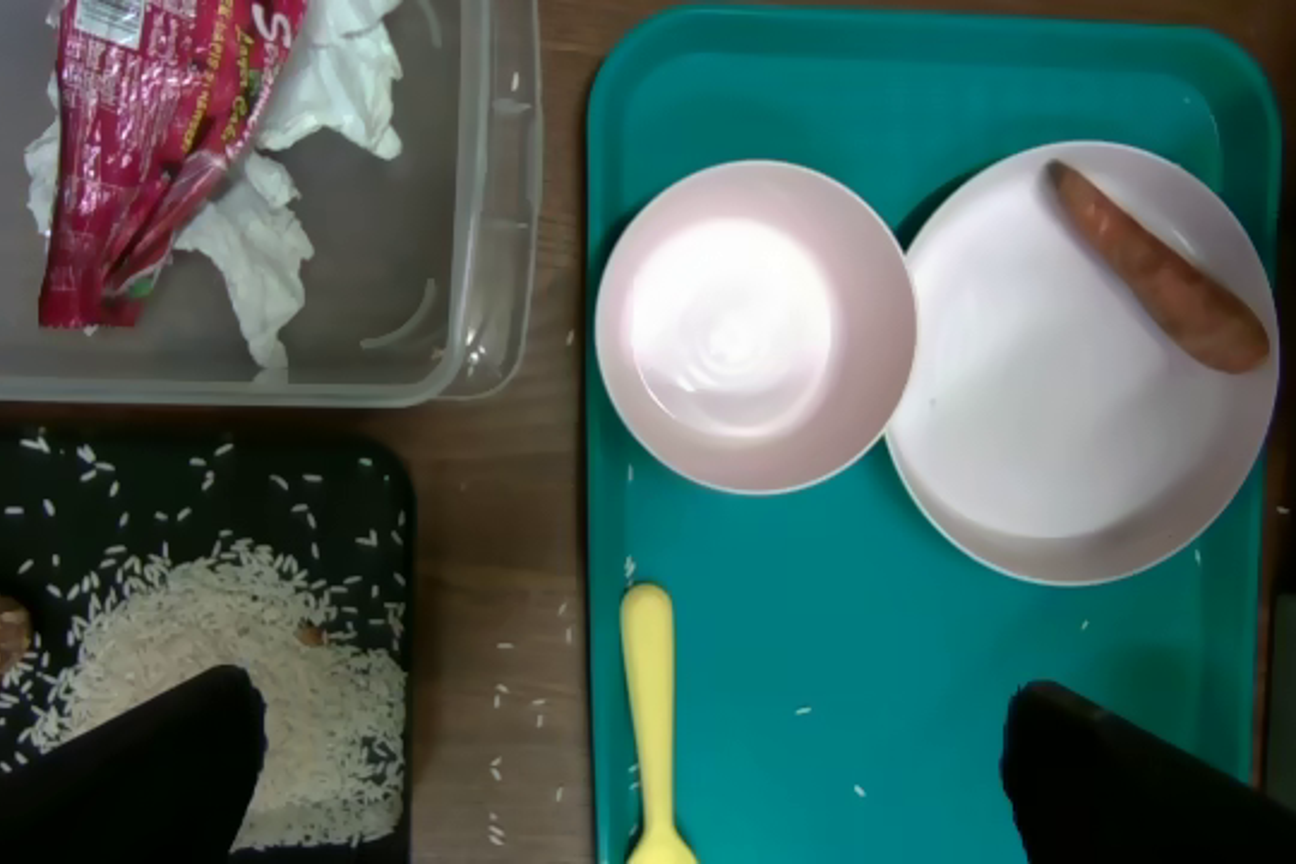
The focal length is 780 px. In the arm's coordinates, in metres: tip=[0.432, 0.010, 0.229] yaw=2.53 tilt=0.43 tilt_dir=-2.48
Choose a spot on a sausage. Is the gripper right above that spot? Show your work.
Sausage: pixel (1165, 272)
Where the gripper would land: (560, 487)
Gap right in the image ≈ 0.249 m
Gap up in the image ≈ 0.091 m
Image right, in the arm's axes = (cos(yaw), sin(yaw)) = (cos(2.53), sin(2.53)) = (-0.819, 0.574)
Image up, in the arm's axes = (-sin(yaw), cos(yaw)) = (-0.574, -0.819)
Move = gap right × image right + gap up × image up = 0.249 × (-0.819, 0.574) + 0.091 × (-0.574, -0.819) = (-0.256, 0.068) m
Target = tip + move = (0.432, 0.010) + (-0.256, 0.068) = (0.176, 0.078) m
Distance to move = √((-0.256)² + 0.068²) = 0.265 m
Lined up (within 0.02 m)? 0.265 ≥ 0.02, so no
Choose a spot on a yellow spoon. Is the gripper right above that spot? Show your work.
Yellow spoon: pixel (649, 718)
Where the gripper would land: (560, 487)
Gap right in the image ≈ 0.036 m
Gap up in the image ≈ -0.095 m
Image right, in the arm's axes = (cos(yaw), sin(yaw)) = (cos(2.53), sin(2.53)) = (-0.819, 0.574)
Image up, in the arm's axes = (-sin(yaw), cos(yaw)) = (-0.574, -0.819)
Move = gap right × image right + gap up × image up = 0.036 × (-0.819, 0.574) + (-0.095) × (-0.574, -0.819) = (0.025, 0.098) m
Target = tip + move = (0.432, 0.010) + (0.025, 0.098) = (0.457, 0.108) m
Distance to move = √(0.025² + 0.098²) = 0.101 m
Lined up (within 0.02 m)? 0.101 ≥ 0.02, so no
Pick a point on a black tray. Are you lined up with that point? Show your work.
Black tray: pixel (370, 483)
Where the gripper would land: (560, 487)
Gap right in the image ≈ -0.076 m
Gap up in the image ≈ 0.003 m
Image right, in the arm's axes = (cos(yaw), sin(yaw)) = (cos(2.53), sin(2.53)) = (-0.819, 0.574)
Image up, in the arm's axes = (-sin(yaw), cos(yaw)) = (-0.574, -0.819)
Move = gap right × image right + gap up × image up = -0.076 × (-0.819, 0.574) + 0.003 × (-0.574, -0.819) = (0.061, -0.046) m
Target = tip + move = (0.432, 0.010) + (0.061, -0.046) = (0.493, -0.036) m
Distance to move = √(0.061² + (-0.046)²) = 0.076 m
Lined up (within 0.02 m)? 0.076 ≥ 0.02, so no
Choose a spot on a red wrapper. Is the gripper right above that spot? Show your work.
Red wrapper: pixel (176, 145)
Where the gripper would land: (560, 487)
Gap right in the image ≈ -0.126 m
Gap up in the image ≈ 0.119 m
Image right, in the arm's axes = (cos(yaw), sin(yaw)) = (cos(2.53), sin(2.53)) = (-0.819, 0.574)
Image up, in the arm's axes = (-sin(yaw), cos(yaw)) = (-0.574, -0.819)
Move = gap right × image right + gap up × image up = -0.126 × (-0.819, 0.574) + 0.119 × (-0.574, -0.819) = (0.035, -0.170) m
Target = tip + move = (0.432, 0.010) + (0.035, -0.170) = (0.467, -0.160) m
Distance to move = √(0.035² + (-0.170)²) = 0.174 m
Lined up (within 0.02 m)? 0.174 ≥ 0.02, so no
